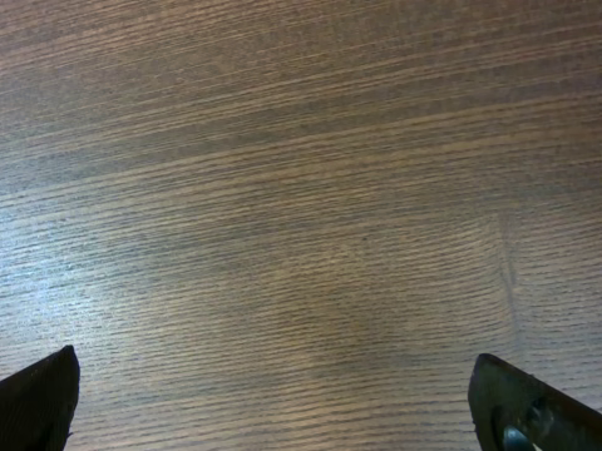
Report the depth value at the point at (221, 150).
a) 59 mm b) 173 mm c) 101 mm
b)
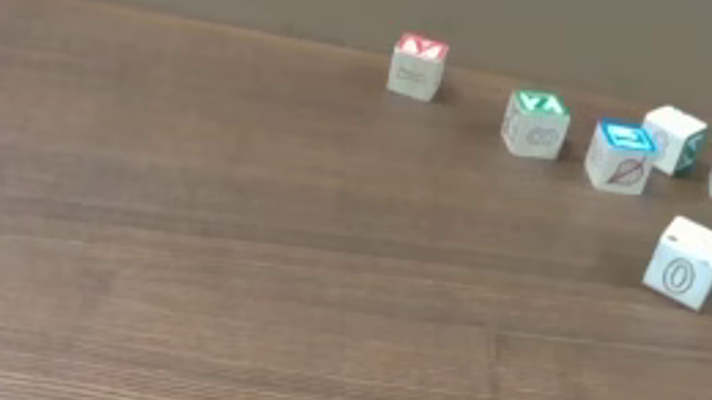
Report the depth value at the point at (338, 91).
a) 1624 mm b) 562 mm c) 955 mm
b)
